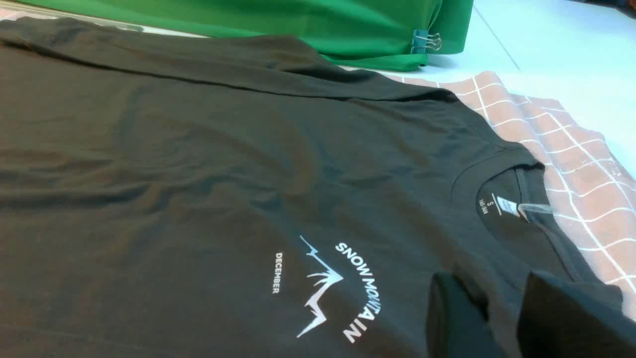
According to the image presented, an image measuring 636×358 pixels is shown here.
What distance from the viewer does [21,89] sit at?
0.461 meters

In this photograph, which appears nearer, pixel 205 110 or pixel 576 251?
pixel 576 251

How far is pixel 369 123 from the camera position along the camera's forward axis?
51.9 cm

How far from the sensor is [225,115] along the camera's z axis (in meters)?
0.483

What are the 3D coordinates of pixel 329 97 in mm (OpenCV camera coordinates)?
(3, -111, 554)

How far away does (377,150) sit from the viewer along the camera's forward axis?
471 millimetres

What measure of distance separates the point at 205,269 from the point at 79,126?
0.219 m

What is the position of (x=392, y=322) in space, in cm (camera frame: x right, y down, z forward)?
(4.3, 9.0, 29.8)

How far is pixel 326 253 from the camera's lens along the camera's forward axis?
13.44 inches

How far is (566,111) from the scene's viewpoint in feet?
2.062

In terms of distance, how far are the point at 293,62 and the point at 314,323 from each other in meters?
0.404

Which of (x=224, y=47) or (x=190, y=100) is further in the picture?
(x=224, y=47)

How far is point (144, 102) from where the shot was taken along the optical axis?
478 millimetres

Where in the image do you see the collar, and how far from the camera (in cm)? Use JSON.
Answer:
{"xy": [497, 172], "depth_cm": 46.6}

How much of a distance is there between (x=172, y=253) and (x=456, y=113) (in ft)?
1.280

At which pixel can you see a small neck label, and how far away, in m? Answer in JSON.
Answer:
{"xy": [506, 206], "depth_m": 0.419}

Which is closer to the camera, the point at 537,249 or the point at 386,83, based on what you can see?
the point at 537,249

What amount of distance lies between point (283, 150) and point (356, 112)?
13.0cm

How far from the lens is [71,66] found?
51.5 cm

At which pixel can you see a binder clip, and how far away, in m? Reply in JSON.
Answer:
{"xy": [427, 42], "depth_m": 0.660}
